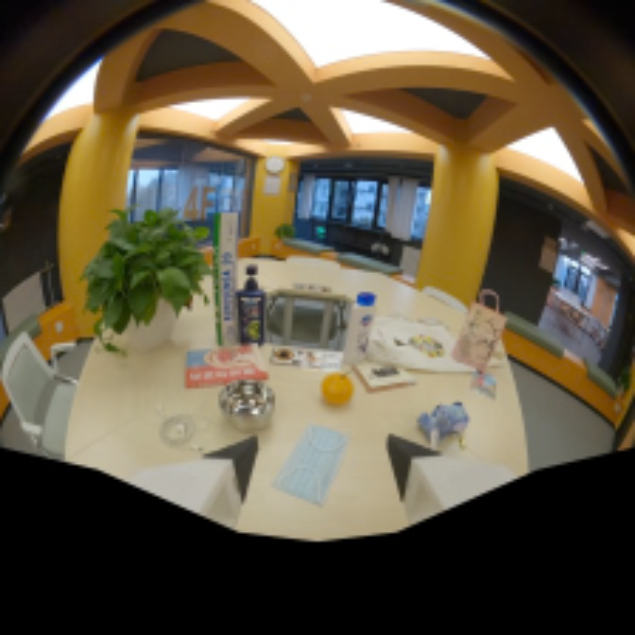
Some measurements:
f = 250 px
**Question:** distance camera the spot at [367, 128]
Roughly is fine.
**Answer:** The camera is 276 centimeters from the spot at [367, 128].

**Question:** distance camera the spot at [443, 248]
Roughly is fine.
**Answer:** The camera is 254 centimeters from the spot at [443, 248].

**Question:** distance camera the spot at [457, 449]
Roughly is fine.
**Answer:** The camera is 42 centimeters from the spot at [457, 449].

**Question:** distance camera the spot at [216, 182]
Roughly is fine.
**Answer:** The camera is 339 centimeters from the spot at [216, 182].

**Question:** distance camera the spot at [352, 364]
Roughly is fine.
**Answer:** The camera is 69 centimeters from the spot at [352, 364].

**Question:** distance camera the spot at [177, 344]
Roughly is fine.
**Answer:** The camera is 66 centimeters from the spot at [177, 344].

